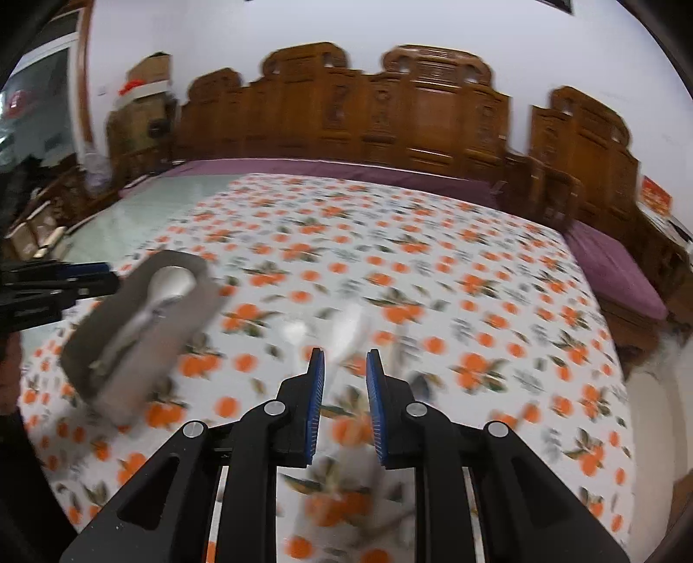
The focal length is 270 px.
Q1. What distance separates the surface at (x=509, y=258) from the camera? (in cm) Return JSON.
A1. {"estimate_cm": 37.8}

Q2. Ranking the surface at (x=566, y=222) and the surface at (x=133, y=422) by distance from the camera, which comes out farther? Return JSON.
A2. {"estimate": "surface at (x=566, y=222)"}

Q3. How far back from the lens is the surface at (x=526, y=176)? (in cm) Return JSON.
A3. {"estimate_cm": 57.9}

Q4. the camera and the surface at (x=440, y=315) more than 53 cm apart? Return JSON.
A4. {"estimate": false}

